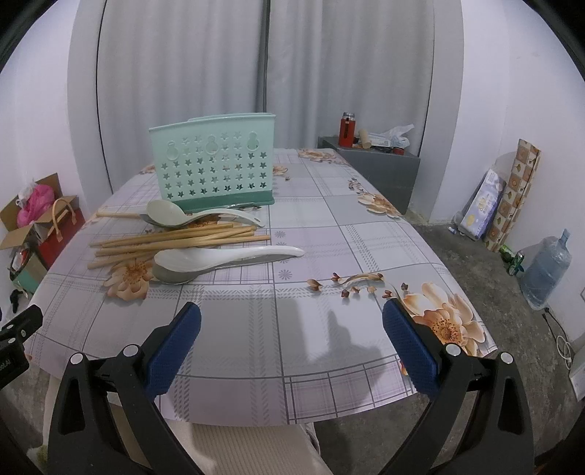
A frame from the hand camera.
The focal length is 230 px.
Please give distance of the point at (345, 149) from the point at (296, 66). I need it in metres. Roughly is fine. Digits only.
0.51

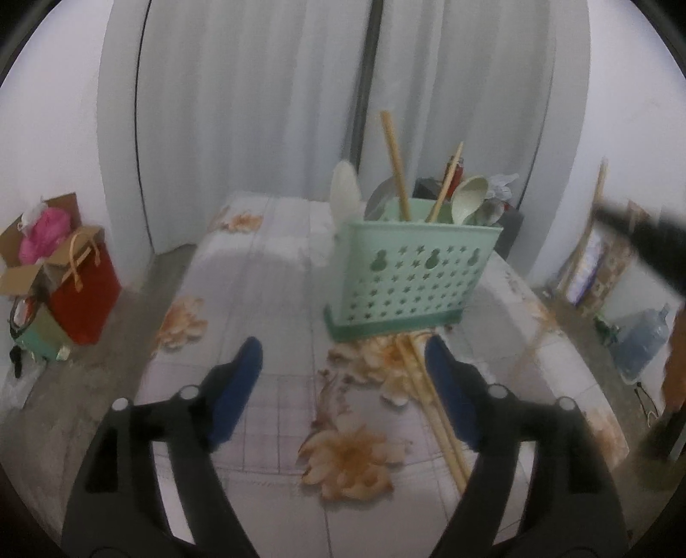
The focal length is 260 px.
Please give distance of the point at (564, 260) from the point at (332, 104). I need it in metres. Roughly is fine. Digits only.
1.61

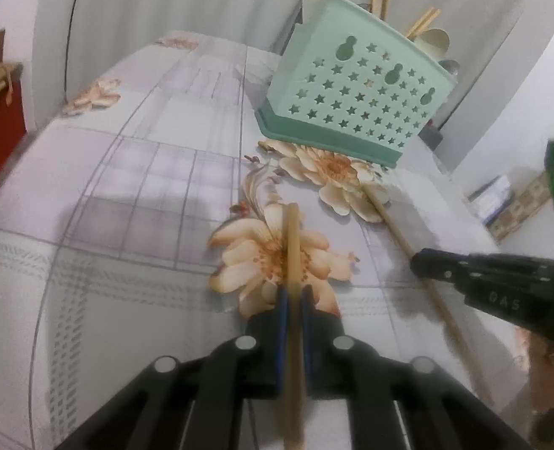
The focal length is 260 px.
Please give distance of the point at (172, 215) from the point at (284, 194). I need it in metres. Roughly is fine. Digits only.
0.08

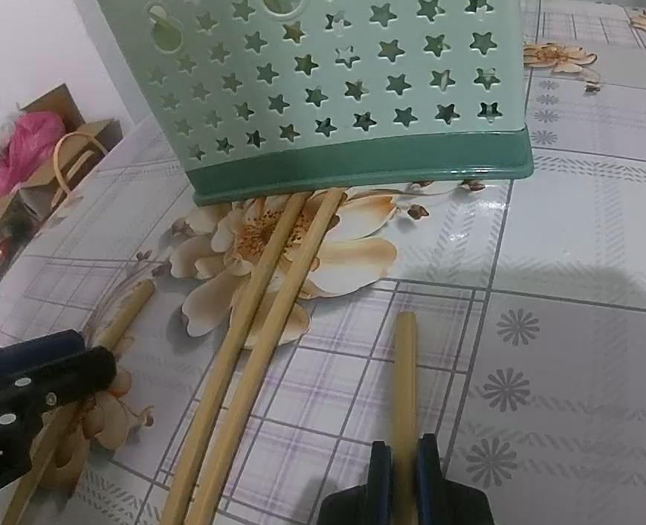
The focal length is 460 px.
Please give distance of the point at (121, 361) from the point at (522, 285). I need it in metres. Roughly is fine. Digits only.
0.17

